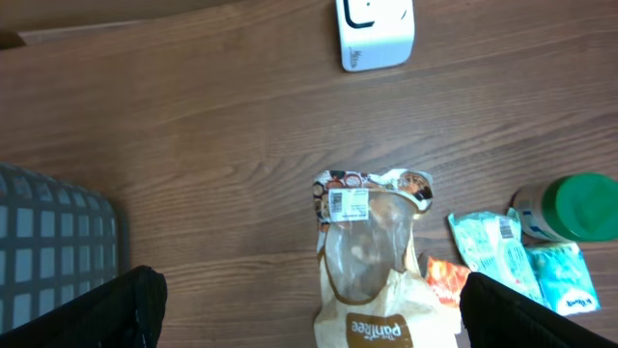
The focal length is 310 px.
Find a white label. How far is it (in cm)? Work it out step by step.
Position in the image: (349, 199)
Endpoints: (328, 205), (367, 205)
Size in the image = 367 - 328 = 39 px
Physical size: about 4.7 cm
Depth = focal length * physical size / size in the image = 310 * 4.7 / 39 = 37.4 cm
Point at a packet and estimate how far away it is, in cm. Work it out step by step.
Position in the image: (556, 259)
Endpoints: (551, 244), (575, 313)
Size in the image = sqrt((575 - 551)^2 + (313 - 244)^2) = 73 px
Physical size: about 7.4 cm
Depth = focal length * physical size / size in the image = 310 * 7.4 / 73 = 31.4 cm
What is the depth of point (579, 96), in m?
0.39
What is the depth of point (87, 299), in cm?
7.0
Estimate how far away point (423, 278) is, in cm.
35.1
